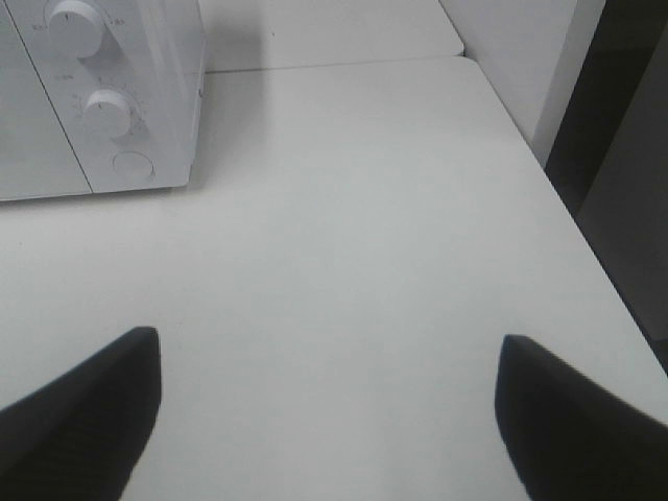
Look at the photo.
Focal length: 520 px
> Were the white knob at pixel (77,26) exchanged with an item placed at the very middle of the picture, in which direction, left or right, would the white knob be carried?
(A) left
(B) right
B
> Which border of the frame, right or left, lies furthest from the white knob?
(A) right
(B) left
A
> Laying a cloth over one half of the frame, right or left, which half leaves the round button at pixel (133,166) uncovered?
(A) right
(B) left
A
